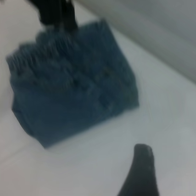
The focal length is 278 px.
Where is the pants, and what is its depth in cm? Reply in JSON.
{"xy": [72, 86], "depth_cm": 64.9}
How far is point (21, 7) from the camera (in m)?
0.782
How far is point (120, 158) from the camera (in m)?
0.598
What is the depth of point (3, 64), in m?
0.699
